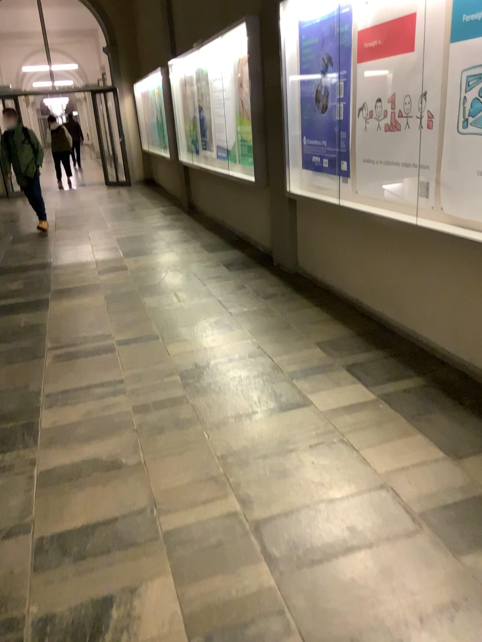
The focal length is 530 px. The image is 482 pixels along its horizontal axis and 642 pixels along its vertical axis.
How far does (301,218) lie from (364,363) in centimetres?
188

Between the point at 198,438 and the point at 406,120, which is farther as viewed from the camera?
the point at 406,120

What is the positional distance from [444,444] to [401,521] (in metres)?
0.55

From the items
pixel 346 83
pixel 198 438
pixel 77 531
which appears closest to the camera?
pixel 77 531

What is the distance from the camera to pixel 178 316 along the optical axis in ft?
13.2

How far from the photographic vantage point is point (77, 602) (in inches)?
65.8

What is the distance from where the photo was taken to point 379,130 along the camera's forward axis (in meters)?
3.21

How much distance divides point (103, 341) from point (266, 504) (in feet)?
6.67

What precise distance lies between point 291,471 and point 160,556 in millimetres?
645

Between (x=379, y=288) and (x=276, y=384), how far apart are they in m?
1.14

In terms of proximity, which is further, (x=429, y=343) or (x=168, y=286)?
(x=168, y=286)

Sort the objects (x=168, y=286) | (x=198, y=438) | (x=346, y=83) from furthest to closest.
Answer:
(x=168, y=286)
(x=346, y=83)
(x=198, y=438)

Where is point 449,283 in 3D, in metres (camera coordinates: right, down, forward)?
(1.13, -0.17, 2.88)

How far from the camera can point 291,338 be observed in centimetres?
353

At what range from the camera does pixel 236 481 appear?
2164mm

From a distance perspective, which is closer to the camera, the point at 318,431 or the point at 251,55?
the point at 318,431

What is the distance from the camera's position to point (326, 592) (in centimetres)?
164

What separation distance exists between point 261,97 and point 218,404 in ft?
10.2

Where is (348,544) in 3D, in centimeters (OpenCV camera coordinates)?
(37, 79, 182)

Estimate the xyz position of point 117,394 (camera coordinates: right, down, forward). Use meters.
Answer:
(-0.68, 0.44, 2.96)

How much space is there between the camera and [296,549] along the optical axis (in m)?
1.81

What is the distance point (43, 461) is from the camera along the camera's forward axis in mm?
2391

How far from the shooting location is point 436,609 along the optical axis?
1.55 meters
